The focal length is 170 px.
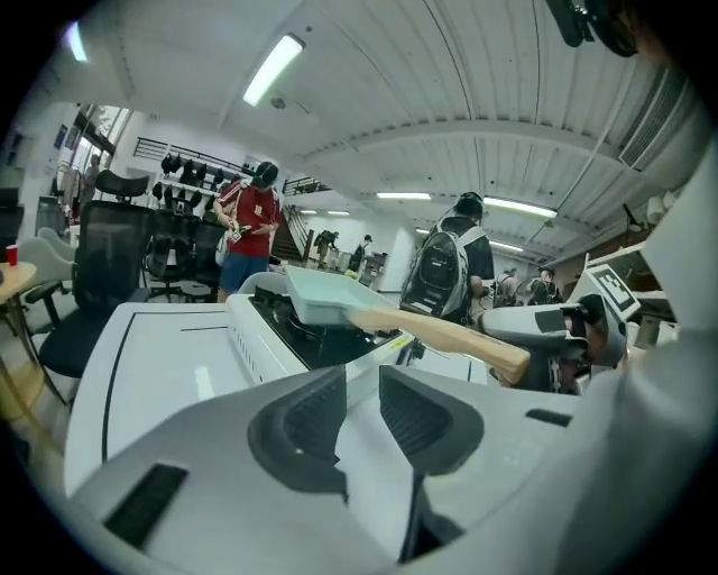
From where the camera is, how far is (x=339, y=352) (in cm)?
20.6

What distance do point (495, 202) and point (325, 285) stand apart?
314.5cm

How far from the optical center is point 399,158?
2.512 metres

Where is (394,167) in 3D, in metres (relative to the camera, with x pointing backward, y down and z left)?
(-2.847, -2.253, -0.631)

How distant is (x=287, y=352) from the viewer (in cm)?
17.5

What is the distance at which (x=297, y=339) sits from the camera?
206mm

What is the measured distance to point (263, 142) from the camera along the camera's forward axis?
2.483 meters

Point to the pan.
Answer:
(327, 298)

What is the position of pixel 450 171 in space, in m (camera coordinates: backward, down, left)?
(-2.384, -1.950, -1.521)

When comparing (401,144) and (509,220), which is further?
(509,220)

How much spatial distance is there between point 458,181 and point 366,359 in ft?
11.754

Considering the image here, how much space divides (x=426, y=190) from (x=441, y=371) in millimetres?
3939

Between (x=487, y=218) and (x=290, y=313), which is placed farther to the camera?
(x=487, y=218)

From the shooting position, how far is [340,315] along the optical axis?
0.698ft

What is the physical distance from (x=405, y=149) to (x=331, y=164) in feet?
5.687

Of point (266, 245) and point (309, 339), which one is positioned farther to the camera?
point (266, 245)

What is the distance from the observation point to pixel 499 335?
0.117 meters

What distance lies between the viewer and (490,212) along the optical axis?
304.2 cm
